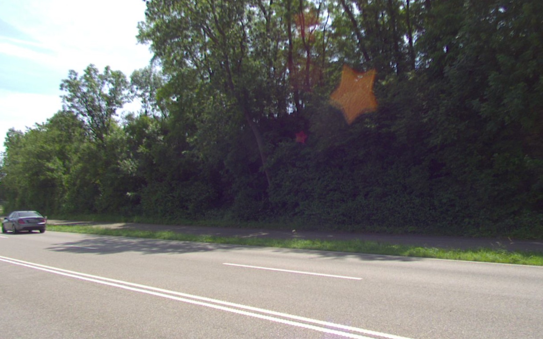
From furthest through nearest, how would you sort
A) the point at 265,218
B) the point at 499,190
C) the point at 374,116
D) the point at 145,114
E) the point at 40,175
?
the point at 40,175
the point at 145,114
the point at 265,218
the point at 374,116
the point at 499,190

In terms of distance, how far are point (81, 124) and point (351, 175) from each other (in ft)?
107

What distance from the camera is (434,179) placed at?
20342 millimetres

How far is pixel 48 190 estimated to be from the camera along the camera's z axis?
6394 centimetres

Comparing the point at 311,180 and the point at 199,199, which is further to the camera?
the point at 199,199

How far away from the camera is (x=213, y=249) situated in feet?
51.5

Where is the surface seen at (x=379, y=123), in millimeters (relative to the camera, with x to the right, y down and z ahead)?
(5239, -2187, 21571)

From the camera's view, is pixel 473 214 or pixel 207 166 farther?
pixel 207 166

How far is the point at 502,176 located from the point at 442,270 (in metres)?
11.3

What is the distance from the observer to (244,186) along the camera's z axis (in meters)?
30.3

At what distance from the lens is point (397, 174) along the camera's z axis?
21.5 m

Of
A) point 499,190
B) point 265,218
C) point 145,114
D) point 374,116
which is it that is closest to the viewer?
point 499,190

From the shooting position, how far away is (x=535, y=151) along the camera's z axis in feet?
62.6

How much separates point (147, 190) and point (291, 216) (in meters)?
19.7

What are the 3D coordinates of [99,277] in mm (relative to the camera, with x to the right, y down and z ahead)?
(-3765, 2304, 9869)

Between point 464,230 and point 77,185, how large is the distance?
45383mm

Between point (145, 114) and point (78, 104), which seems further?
point (145, 114)

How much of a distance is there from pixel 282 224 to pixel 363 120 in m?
8.18

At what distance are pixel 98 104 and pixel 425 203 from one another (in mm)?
38304

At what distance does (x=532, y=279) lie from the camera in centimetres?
793

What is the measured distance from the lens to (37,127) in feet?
218

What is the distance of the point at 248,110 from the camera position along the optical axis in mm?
30188

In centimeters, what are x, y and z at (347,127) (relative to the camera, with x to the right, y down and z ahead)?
(385, -208, 2259)
